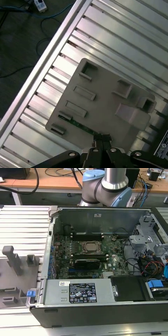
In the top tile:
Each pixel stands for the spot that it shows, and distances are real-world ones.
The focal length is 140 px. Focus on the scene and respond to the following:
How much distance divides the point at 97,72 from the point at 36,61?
37.86 inches

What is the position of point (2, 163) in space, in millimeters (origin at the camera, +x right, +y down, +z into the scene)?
(-209, 202, 368)

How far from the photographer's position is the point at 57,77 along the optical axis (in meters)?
0.374

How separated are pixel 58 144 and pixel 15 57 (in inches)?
41.71

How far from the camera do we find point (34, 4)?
1237mm

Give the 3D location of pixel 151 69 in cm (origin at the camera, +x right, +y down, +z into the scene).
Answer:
(18.0, -3.8, 36.6)

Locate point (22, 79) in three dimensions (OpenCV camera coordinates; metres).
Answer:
(-0.506, -0.038, 1.205)

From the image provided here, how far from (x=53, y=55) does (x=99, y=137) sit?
27.7cm

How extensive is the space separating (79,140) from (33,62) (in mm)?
1002

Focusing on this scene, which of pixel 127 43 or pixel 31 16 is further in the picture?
pixel 31 16

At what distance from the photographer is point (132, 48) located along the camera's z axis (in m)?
0.372

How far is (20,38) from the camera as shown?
1.228 meters

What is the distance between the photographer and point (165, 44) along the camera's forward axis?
36.8 centimetres

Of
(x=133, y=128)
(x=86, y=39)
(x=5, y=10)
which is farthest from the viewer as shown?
(x=5, y=10)

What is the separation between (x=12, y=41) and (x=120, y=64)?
1144mm

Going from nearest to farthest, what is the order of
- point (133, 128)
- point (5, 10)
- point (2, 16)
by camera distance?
1. point (133, 128)
2. point (5, 10)
3. point (2, 16)

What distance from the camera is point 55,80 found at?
375 mm

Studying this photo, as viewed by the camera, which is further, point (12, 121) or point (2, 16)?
point (2, 16)

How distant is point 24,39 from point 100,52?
3.450 feet

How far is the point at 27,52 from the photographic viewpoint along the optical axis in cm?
121.8

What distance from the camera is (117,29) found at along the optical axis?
1.234 feet

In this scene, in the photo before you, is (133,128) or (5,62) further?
(5,62)

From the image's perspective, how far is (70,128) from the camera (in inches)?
14.05
